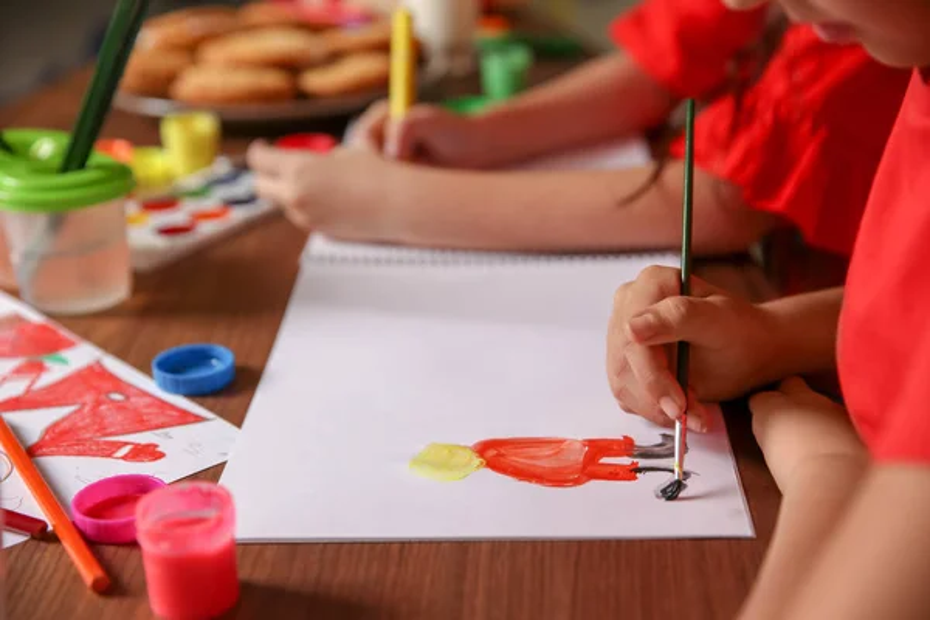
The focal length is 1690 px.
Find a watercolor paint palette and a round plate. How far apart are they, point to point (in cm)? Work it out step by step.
Watercolor paint palette: pixel (191, 214), depth: about 105.0 cm
Round plate: pixel (262, 109), depth: about 118.1 cm
Difference in the image plane: about 8.6 cm
Depth difference = 118.1 - 105.0 = 13.1 cm
Straight-line distance = sqrt(difference in the image plane^2 + depth difference^2) = sqrt(8.6^2 + 13.1^2) = 15.7 cm
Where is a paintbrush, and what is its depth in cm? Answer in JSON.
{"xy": [684, 347], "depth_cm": 78.6}
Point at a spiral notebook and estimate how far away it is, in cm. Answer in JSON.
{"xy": [459, 409], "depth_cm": 81.4}
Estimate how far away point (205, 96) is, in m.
1.193
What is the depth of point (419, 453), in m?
0.779
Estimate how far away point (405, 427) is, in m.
0.799
